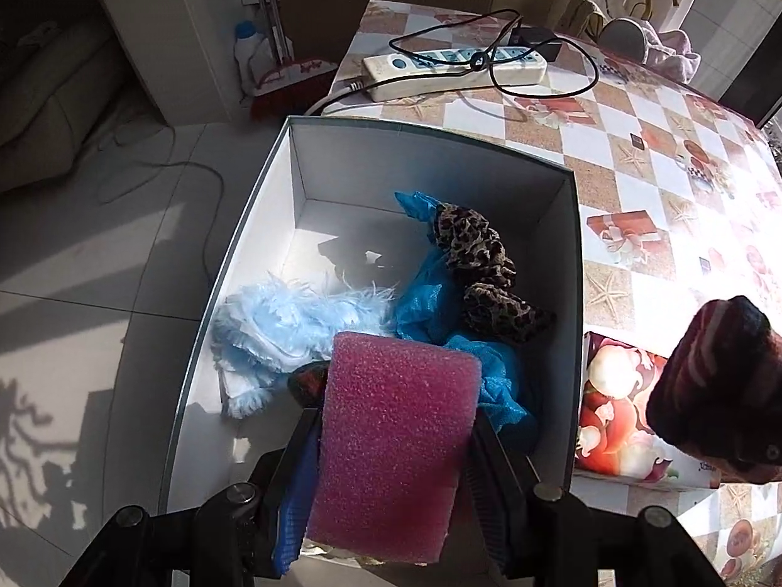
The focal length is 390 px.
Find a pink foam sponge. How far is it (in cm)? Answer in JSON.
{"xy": [400, 402], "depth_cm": 10.5}
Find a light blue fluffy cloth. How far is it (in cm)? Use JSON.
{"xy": [270, 328], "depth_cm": 19.9}
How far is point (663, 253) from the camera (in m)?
0.331
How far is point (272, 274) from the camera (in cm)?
28.4
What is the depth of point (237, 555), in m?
0.057
